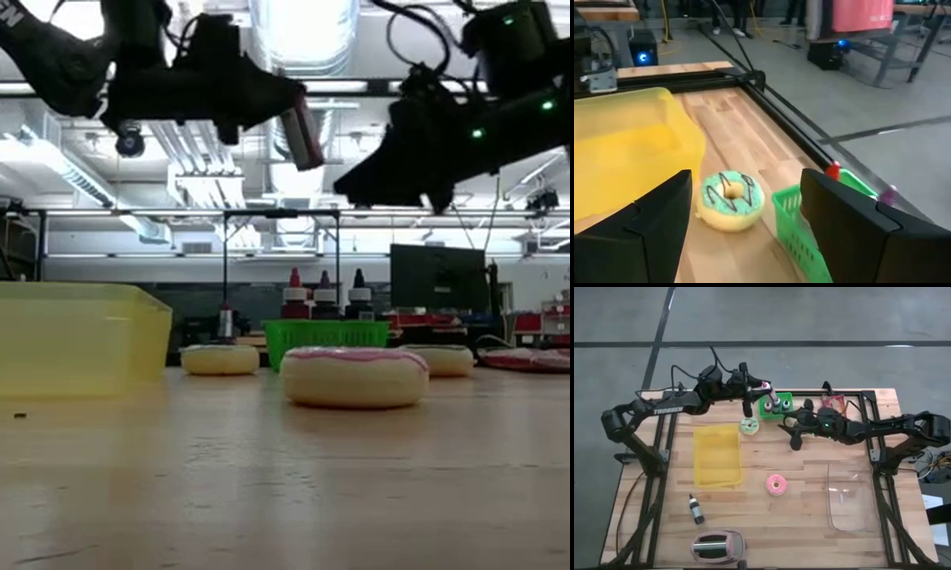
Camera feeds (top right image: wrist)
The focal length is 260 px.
**tcp to the green donut at 731,200 along the approach axis, how far
Give it in millimeters.**
~161 mm.

**Move the end effector until it points at the green donut at 731,200 — how far in each direction, sideways and vertical (millimeters)?**
Left by 7 mm / down by 118 mm.

